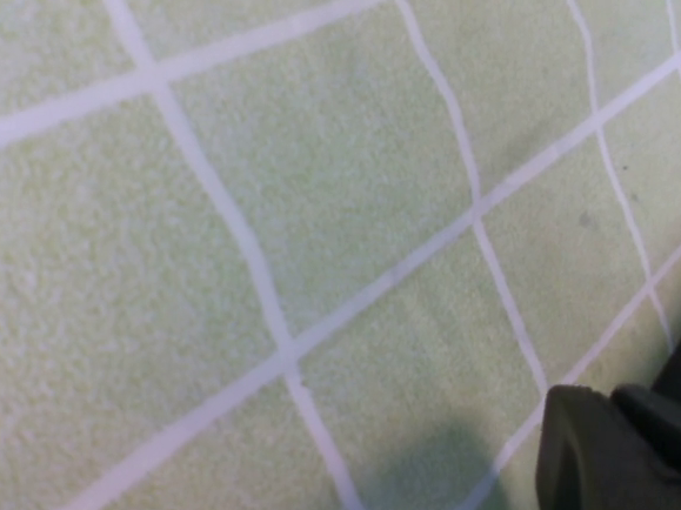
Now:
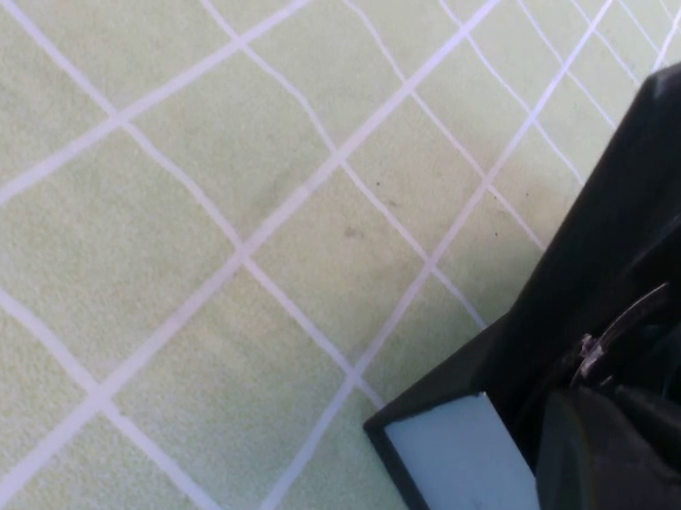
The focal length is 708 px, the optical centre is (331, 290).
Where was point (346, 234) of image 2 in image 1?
[582, 221]
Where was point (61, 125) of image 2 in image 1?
out of view
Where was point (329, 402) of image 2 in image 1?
[516, 429]
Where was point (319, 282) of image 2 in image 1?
[542, 274]
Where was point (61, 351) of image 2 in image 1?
[259, 282]
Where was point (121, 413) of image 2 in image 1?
[306, 384]
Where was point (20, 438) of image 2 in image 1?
[187, 387]
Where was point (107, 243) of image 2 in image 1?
[345, 153]
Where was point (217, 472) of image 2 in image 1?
[386, 488]
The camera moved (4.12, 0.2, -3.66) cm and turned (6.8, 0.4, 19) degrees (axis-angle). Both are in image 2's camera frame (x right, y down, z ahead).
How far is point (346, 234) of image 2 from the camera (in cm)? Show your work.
Same point in image 1: (582, 221)
Lens distortion: small
Corrected for the turn = (582, 221) rotated by (-6.8, -0.4, -19) degrees = (552, 228)
Shift in x = 552 − 346 = 206 px
Pixels from centre = 552 − 331 = 221 px
Depth = (focal length × move right − pixels from centre × move ahead) / shift = (708 × 4.12 − 221 × (-3.66)) / 206 = (2916.96 − (-808.86)) / 206 = 3725.82 / 206 = 18.1 cm
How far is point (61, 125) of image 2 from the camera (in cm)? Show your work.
Same point in image 1: out of view, so can't triangulate
Estimated depth ≈ 14.7 cm
